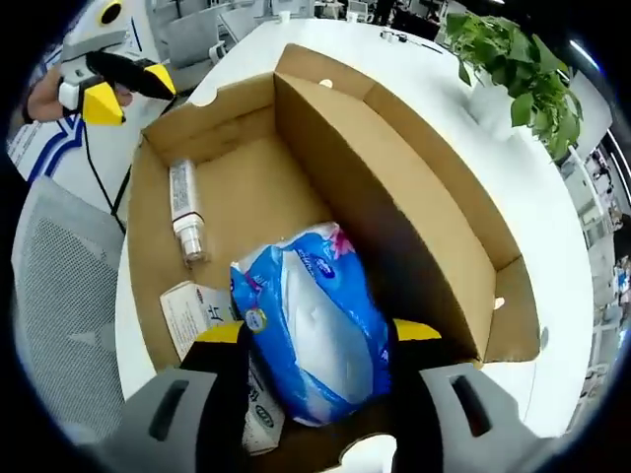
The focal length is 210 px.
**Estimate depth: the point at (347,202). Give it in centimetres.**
Approx. 15.7 cm.

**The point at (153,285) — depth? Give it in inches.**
Approx. 3.9 in.

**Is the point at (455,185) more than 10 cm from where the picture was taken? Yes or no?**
Yes.

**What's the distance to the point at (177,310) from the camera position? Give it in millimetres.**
Approx. 98 mm.

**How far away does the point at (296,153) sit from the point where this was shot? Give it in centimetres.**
Approx. 21.7 cm.

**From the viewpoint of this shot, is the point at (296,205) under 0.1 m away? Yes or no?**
No.

